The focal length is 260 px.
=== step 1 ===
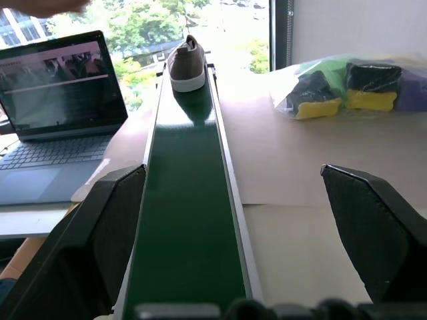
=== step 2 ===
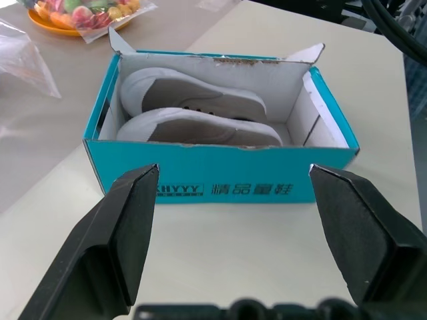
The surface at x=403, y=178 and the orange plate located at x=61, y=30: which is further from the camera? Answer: The orange plate located at x=61, y=30.
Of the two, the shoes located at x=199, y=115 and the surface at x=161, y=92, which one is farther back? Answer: the surface at x=161, y=92
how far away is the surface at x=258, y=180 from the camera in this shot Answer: Somewhere near 216 millimeters.
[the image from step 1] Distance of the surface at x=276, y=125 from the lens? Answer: I'd say 406 millimeters.
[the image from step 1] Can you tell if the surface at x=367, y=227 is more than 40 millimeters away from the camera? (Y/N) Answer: Y
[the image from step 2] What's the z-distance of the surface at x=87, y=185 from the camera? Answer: Looks like 243 millimeters.
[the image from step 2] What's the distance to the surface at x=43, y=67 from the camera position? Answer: That's 330 millimeters.
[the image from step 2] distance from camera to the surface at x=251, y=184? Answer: 220 millimeters or so.
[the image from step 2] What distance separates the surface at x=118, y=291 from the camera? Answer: 66 millimeters.
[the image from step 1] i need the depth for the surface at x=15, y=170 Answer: It's roughly 503 millimeters from the lens.
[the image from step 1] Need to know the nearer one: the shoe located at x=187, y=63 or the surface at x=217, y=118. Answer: Should be the surface at x=217, y=118.
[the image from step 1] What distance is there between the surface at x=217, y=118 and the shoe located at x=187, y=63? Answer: 126 millimeters
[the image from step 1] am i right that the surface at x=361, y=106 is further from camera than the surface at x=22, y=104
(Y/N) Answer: N
